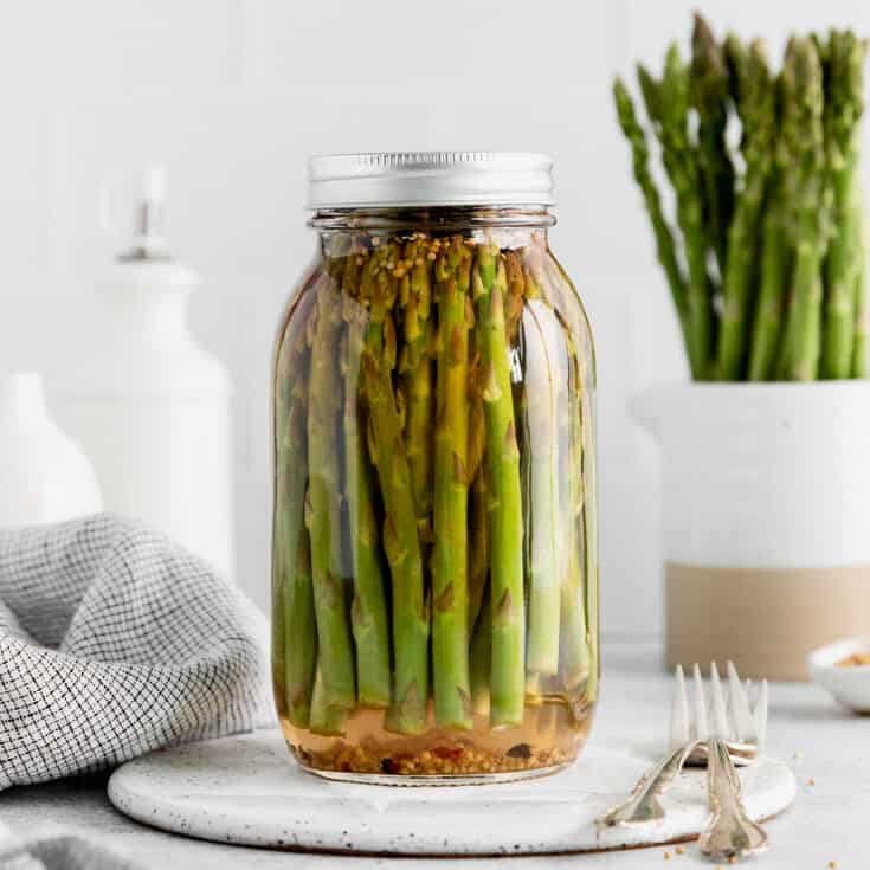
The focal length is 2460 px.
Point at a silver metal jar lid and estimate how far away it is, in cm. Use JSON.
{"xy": [429, 178], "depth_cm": 69.1}
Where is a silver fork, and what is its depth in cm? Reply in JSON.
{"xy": [725, 790], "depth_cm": 68.1}
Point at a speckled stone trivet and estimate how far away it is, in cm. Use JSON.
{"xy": [407, 817], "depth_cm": 67.0}
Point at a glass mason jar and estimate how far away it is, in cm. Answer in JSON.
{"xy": [433, 479], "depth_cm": 68.8}
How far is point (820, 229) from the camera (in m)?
0.960
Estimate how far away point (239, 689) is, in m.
0.773
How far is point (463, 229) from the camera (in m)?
0.699
